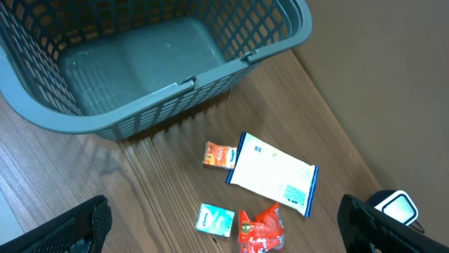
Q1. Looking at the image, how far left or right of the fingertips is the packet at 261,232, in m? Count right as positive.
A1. 0.077

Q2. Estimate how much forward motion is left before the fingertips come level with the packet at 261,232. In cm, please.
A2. 26.4

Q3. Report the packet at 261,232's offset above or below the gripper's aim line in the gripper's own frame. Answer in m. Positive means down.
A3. 0.340

